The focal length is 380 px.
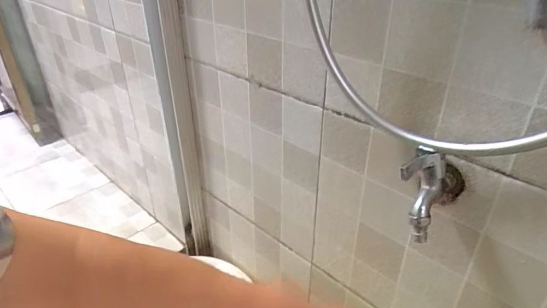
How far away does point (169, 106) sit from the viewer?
832 mm

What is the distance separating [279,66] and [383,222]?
0.26 meters

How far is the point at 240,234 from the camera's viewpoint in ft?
2.64

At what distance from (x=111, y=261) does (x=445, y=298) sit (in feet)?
1.34

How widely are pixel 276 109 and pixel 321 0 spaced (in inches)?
7.37

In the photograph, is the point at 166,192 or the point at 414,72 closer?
the point at 414,72

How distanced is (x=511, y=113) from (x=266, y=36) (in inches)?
12.35

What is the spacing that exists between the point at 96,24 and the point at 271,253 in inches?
26.62

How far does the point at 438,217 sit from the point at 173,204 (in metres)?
0.80

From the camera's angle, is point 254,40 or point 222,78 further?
point 222,78

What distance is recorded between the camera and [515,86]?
0.33 metres

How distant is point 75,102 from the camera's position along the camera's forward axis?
1324mm

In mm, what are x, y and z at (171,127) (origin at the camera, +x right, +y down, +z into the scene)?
(-233, -61, 857)

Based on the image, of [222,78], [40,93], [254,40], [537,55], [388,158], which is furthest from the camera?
[40,93]

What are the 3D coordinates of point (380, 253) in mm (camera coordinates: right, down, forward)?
(152, 141, 535)

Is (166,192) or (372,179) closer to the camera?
(372,179)

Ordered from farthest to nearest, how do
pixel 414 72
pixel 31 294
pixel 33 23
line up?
1. pixel 33 23
2. pixel 414 72
3. pixel 31 294

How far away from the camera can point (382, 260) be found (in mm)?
538

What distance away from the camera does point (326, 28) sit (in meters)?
0.45

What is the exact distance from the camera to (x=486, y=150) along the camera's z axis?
1.133 feet

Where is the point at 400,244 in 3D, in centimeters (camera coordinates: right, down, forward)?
(16.8, 12.0, 49.7)

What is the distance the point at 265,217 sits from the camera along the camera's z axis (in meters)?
0.71

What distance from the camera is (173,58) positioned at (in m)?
0.77
